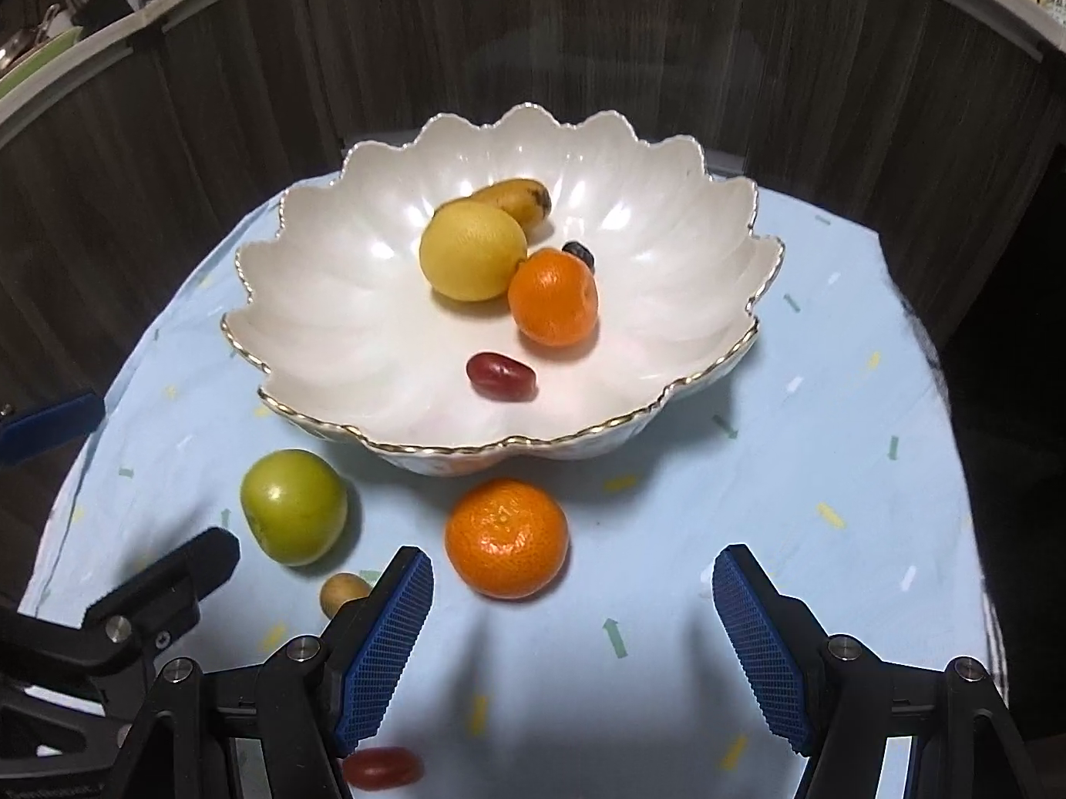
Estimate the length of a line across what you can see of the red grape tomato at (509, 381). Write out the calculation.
Physical size ≈ 3.4 cm
Opposite edges: (466, 367), (536, 390)
Apparent size = √((536 - 466)² + (390 - 367)²) = 74 px
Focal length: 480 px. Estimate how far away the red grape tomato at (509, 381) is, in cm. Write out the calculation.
Depth = focal length × physical size / apparent size = 480 × 3.4 / 74 = 22.1 cm
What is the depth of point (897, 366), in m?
0.233
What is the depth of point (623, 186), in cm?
28.5
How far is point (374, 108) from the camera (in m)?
0.514
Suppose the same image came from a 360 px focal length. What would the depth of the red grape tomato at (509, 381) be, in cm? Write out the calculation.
Depth = focal length × physical size / apparent size = 360 × 3.4 / 74 = 16.5 cm
